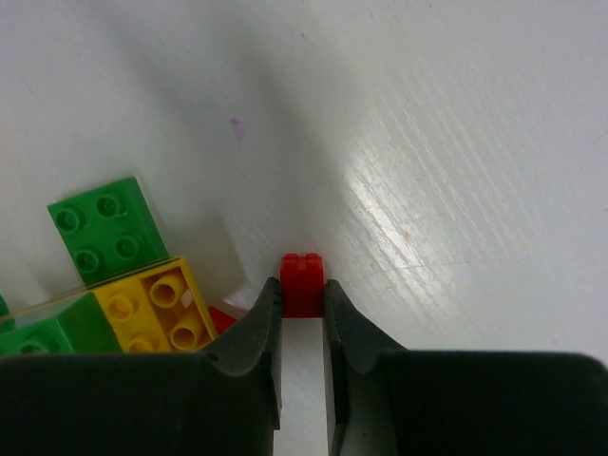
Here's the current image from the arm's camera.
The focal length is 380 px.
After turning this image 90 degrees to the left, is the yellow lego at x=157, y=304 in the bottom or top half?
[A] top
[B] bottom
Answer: B
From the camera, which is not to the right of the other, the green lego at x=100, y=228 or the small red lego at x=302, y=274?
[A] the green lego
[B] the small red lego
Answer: A
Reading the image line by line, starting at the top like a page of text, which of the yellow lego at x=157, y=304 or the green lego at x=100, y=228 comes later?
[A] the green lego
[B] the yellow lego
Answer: B
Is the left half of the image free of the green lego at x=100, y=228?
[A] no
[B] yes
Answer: A
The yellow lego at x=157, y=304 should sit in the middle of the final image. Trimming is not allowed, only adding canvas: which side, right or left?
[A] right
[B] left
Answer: B
